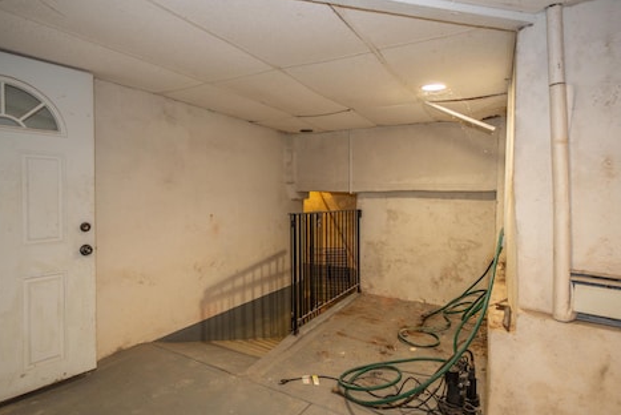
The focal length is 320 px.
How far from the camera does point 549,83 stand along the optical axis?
1.58 m

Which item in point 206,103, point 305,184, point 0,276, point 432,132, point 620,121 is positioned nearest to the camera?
point 620,121

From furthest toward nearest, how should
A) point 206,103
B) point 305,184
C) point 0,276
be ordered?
point 305,184 > point 206,103 > point 0,276

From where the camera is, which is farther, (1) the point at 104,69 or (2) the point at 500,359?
(1) the point at 104,69

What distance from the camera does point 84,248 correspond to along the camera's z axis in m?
2.41

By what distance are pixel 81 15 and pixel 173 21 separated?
1.54 ft

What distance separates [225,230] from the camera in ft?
13.1

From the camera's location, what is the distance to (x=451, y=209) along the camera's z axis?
4319 mm

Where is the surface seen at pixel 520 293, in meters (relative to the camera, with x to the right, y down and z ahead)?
(1.03, 0.42, 1.69)

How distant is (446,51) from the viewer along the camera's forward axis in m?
2.08

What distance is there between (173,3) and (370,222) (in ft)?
12.7

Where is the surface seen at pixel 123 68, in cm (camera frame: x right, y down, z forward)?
(-145, -107, 237)

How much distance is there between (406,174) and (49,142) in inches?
151

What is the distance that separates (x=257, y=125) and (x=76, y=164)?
2.46m

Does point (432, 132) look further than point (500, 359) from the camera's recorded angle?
Yes

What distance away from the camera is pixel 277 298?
5037 millimetres

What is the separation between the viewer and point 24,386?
216cm

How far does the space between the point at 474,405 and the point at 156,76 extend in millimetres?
3390

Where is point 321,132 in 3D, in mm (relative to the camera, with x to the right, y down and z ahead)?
(137, -1143, 4875)

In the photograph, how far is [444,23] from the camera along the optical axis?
172cm

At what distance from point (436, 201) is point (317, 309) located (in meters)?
2.11

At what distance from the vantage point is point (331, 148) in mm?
4842

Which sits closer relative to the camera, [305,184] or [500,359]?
[500,359]
